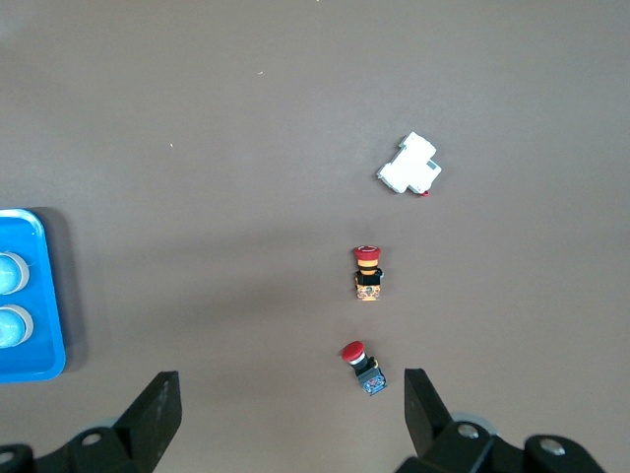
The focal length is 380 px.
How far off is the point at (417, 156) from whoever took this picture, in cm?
52.6
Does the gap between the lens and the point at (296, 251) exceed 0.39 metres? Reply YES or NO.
YES
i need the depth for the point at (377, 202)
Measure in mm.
568
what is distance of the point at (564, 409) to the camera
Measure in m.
0.611
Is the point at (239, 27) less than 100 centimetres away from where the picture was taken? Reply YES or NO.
YES
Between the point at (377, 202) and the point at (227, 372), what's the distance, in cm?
35.7
